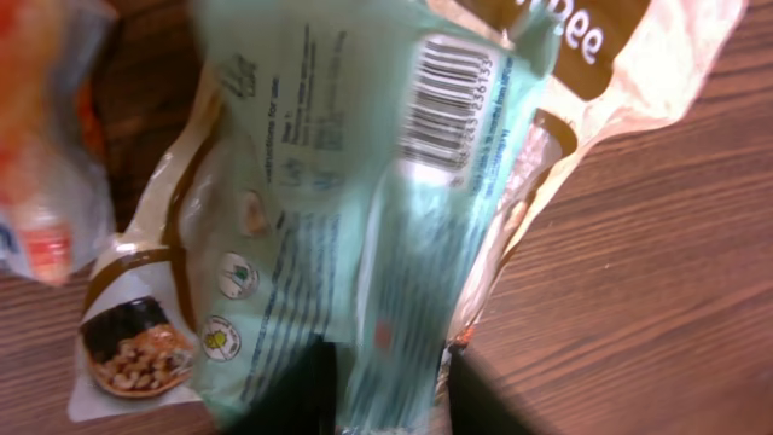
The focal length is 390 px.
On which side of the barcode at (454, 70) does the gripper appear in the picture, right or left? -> left
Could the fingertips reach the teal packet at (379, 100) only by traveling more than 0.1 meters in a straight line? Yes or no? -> no
